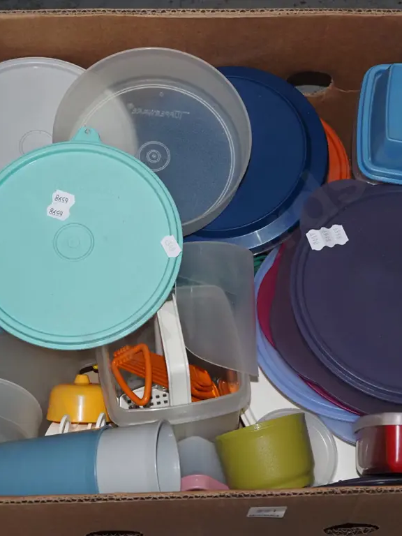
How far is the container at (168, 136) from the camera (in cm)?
83.0
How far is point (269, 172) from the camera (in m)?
0.824
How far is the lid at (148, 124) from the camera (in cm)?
83.0
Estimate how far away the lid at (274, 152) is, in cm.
83.1
